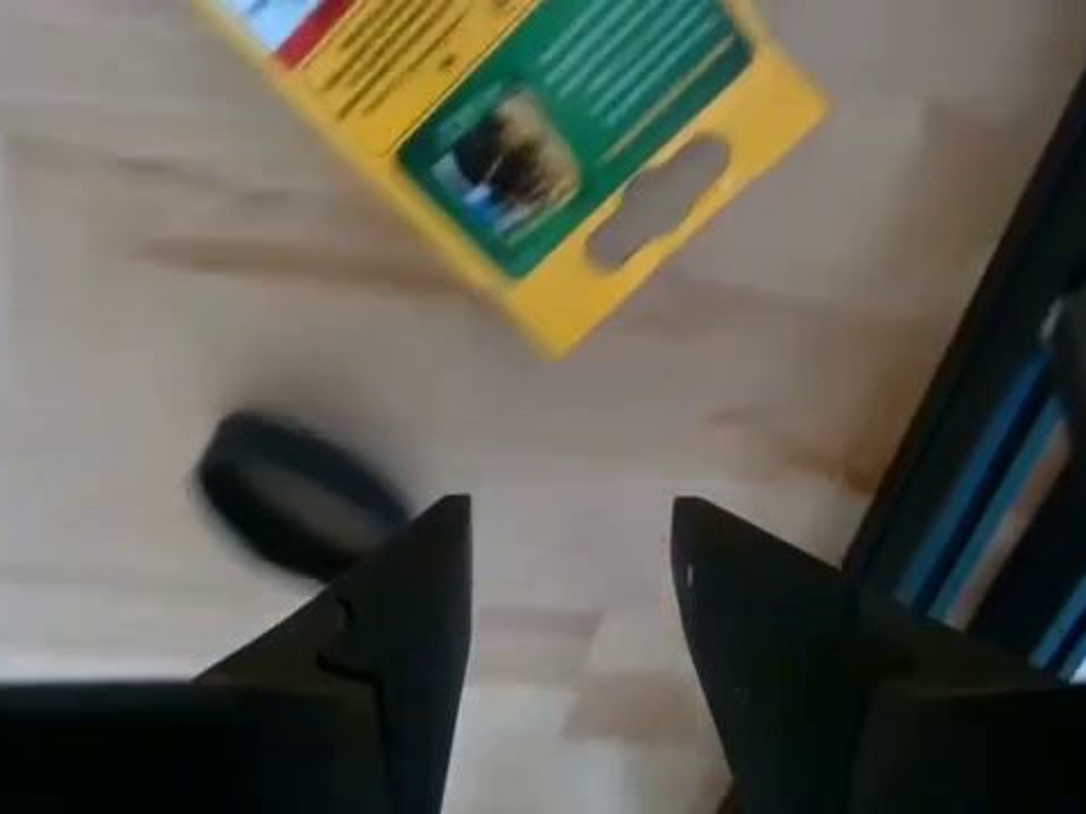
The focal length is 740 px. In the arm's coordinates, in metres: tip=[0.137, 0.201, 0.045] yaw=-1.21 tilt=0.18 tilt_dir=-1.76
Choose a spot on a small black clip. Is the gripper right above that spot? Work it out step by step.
Small black clip: pixel (295, 489)
Going straight down, the gripper lands at: (520, 369)
Gap right in the image ≈ -0.050 m
Gap up in the image ≈ -0.022 m
Image right, in the arm's axes = (cos(yaw), sin(yaw)) = (cos(-1.21), sin(-1.21)) = (0.353, -0.936)
Image up, in the arm's axes = (-sin(yaw), cos(yaw)) = (0.936, 0.353)
Move = gap right · image right + gap up · image up = -0.050 · (0.353, -0.936) + (-0.022) · (0.936, 0.353) = (-0.038, 0.039) m
Goal = tip + move = (0.137, 0.201) + (-0.038, 0.039) = (0.099, 0.240) m
Length of the move = √((-0.038)² + 0.039²) = 0.054 m
Lined up (within 0.02 m)? 0.054 ≥ 0.02, so no
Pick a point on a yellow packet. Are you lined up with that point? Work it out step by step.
Yellow packet: pixel (514, 139)
Going straight down, the gripper lands at: (520, 369)
Gap right in the image ≈ -0.003 m
Gap up in the image ≈ 0.049 m
Image right, in the arm's axes = (cos(yaw), sin(yaw)) = (cos(-1.21), sin(-1.21)) = (0.353, -0.936)
Image up, in the arm's axes = (-sin(yaw), cos(yaw)) = (0.936, 0.353)
Move = gap right · image right + gap up · image up = -0.003 · (0.353, -0.936) + 0.049 · (0.936, 0.353) = (0.045, 0.020) m
Goal = tip + move = (0.137, 0.201) + (0.045, 0.020) = (0.182, 0.221) m
Length of the move = √(0.045² + 0.020²) = 0.049 m
Lined up (within 0.02 m)? 0.049 ≥ 0.02, so no
